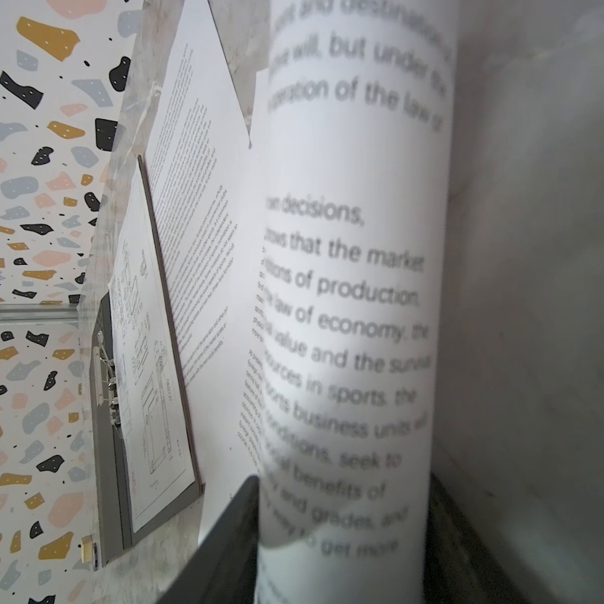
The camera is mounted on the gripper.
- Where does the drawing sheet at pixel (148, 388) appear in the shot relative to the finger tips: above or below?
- Above
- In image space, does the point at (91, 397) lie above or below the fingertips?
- Above
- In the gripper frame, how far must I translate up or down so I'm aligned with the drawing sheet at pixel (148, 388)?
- Down: 0.122 meters
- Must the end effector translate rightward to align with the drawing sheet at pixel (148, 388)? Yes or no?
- No
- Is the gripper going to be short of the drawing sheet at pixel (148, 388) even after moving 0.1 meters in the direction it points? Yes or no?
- Yes
